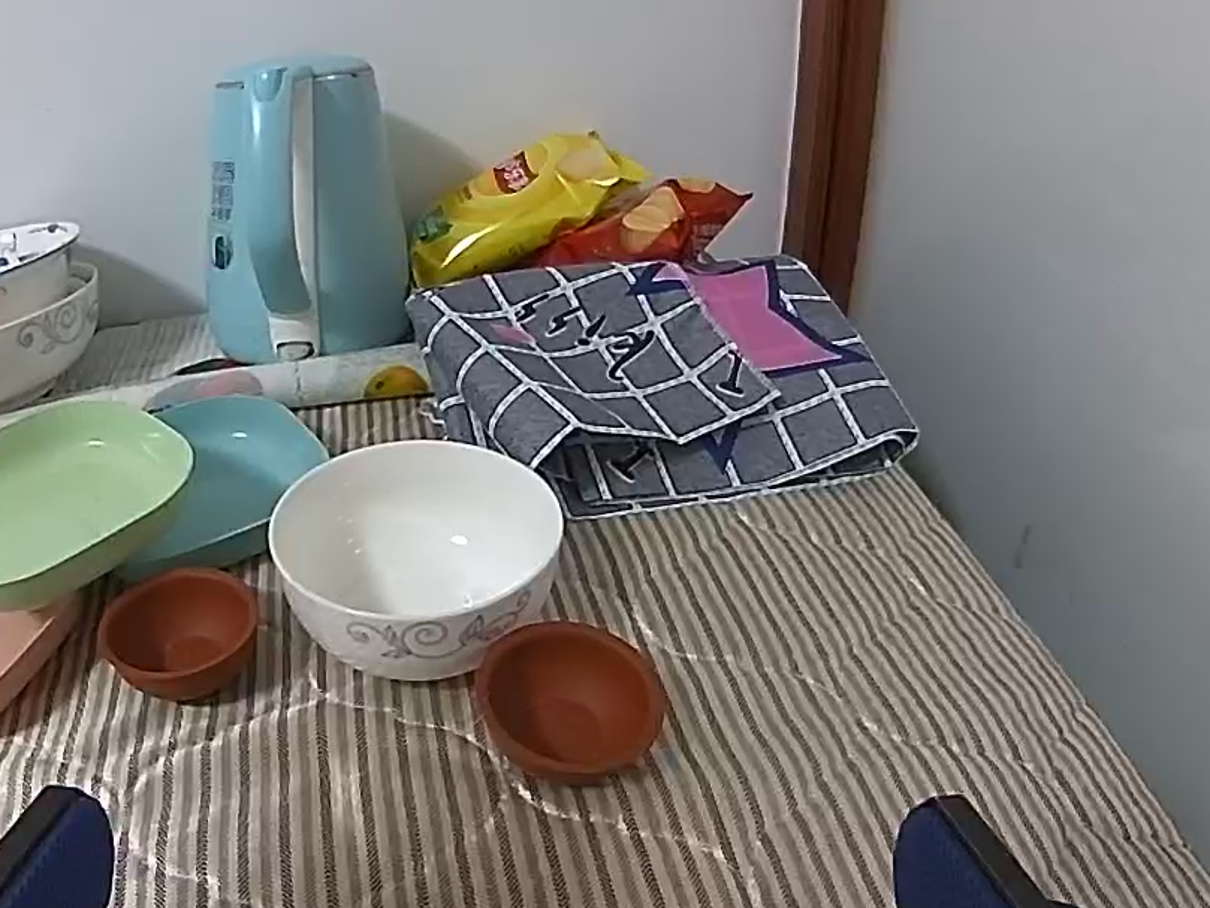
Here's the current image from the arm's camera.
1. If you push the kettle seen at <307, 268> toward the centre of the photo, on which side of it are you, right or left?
left
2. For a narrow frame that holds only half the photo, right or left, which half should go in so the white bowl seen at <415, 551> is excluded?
right
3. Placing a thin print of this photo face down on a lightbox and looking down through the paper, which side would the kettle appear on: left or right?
right
